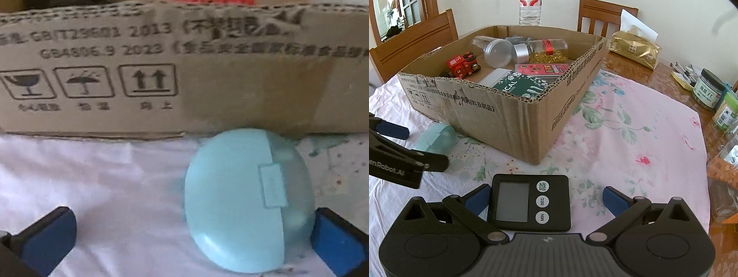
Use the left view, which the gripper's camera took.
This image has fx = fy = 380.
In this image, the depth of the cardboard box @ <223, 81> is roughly 13.3 cm.
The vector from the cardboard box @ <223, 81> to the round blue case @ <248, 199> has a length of 4.3 cm.
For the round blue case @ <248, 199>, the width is 4.9 cm.
